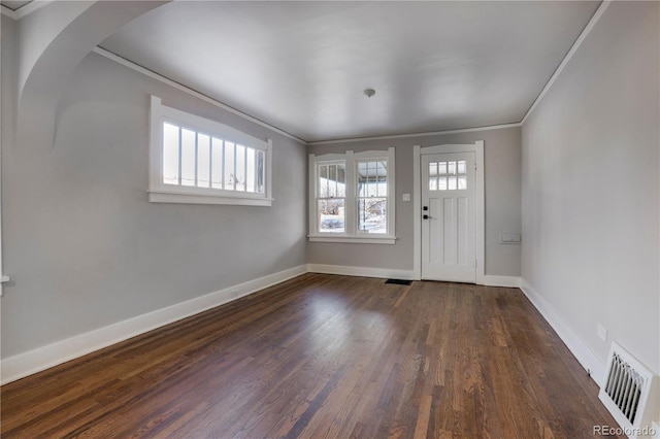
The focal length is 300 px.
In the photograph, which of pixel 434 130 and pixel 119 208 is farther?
pixel 434 130

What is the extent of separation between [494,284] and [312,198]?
336 cm

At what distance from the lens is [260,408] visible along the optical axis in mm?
1735

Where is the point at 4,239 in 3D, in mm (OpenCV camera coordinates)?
(-2154, 133, 2016)

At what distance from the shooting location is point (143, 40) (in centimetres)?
242

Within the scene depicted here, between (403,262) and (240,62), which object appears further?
(403,262)

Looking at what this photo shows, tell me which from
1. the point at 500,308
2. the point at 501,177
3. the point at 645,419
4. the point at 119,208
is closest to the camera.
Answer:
the point at 645,419

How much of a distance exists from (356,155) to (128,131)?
3.59 m

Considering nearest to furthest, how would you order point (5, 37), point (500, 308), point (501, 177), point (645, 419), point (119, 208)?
point (645, 419) < point (5, 37) < point (119, 208) < point (500, 308) < point (501, 177)

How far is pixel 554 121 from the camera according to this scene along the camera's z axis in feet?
9.61

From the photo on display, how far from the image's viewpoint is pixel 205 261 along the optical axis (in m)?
3.54

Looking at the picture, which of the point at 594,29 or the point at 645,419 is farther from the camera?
the point at 594,29

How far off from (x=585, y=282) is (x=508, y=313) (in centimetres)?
131

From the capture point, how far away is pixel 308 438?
1.49 meters

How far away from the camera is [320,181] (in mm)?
5824

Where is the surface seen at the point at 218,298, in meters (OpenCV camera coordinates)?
(-1.36, 0.96, 3.70)

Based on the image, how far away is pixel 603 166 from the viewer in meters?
1.94

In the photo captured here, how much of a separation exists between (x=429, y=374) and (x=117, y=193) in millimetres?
2914

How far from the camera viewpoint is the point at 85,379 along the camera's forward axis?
2033 millimetres

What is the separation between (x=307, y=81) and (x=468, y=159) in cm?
300

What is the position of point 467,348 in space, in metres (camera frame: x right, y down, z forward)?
(1.13, 1.06, 2.50)

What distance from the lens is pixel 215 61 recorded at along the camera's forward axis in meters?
2.73

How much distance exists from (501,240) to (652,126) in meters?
3.42
